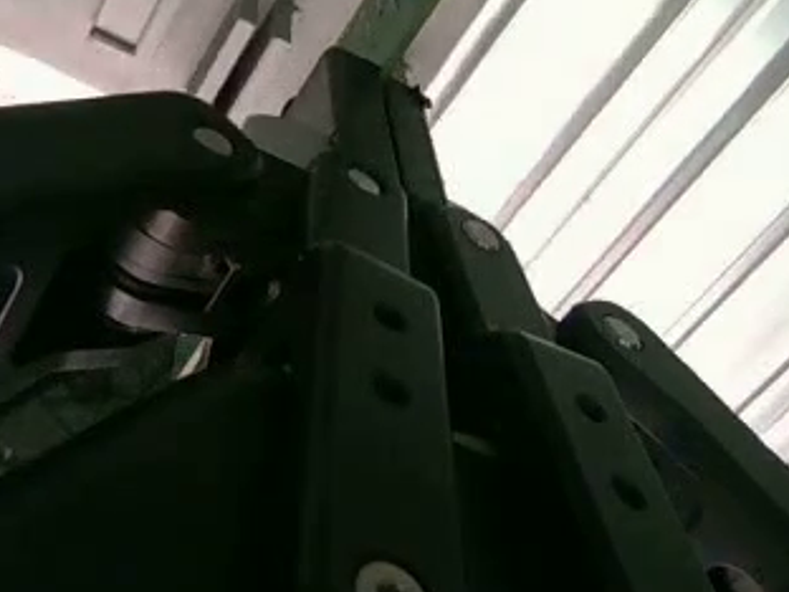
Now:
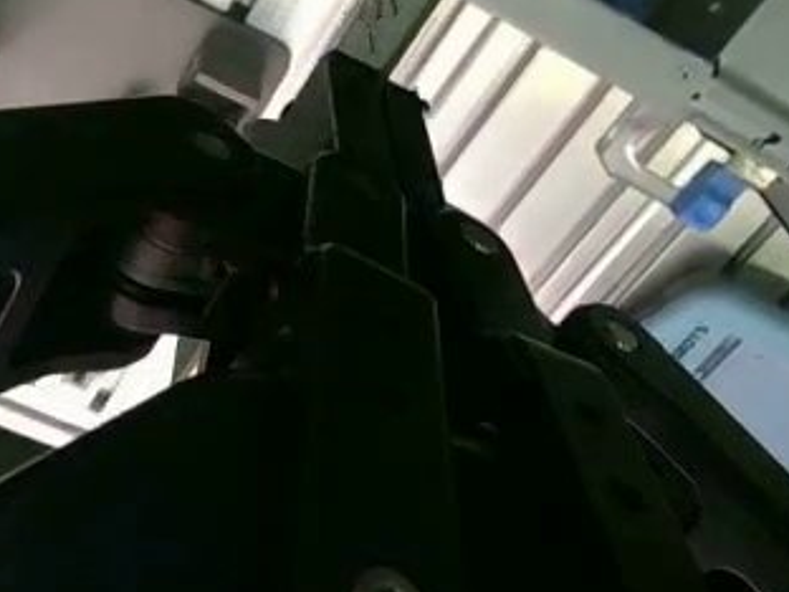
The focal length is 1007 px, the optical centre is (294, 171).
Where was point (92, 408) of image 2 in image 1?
hidden
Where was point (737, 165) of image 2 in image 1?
out of view
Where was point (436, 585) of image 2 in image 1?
on the gripper
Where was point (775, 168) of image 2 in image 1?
out of view
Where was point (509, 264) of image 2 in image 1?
on the gripper
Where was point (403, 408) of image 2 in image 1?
on the gripper
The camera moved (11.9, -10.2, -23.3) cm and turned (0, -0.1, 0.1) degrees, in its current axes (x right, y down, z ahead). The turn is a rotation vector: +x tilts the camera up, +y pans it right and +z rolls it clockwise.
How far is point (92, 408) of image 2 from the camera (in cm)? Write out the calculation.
Match in image 1: hidden, so can't triangulate
Depth by eye ≈ 56.0 cm
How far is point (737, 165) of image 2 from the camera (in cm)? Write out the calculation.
Match in image 1: out of view, so can't triangulate
Depth by eye ≈ 28.5 cm
